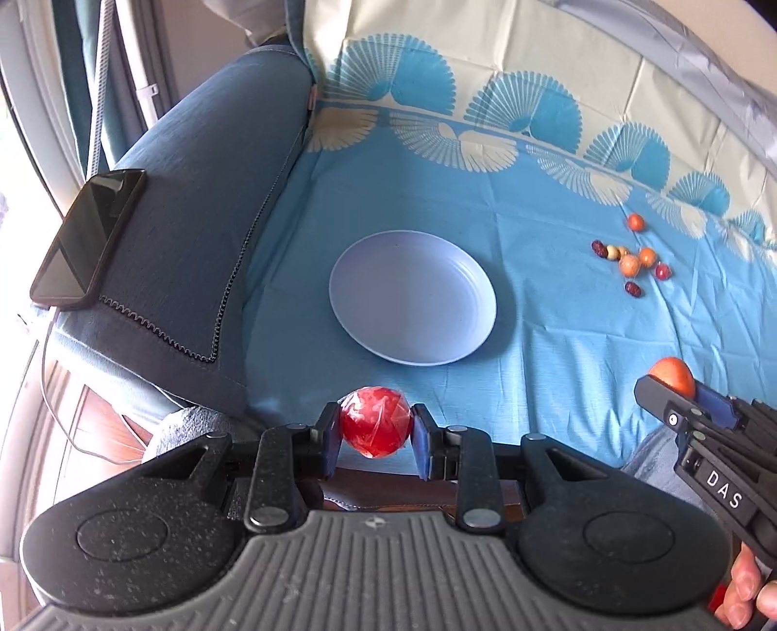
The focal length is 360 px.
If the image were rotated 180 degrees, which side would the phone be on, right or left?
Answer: right
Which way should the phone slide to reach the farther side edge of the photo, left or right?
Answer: right
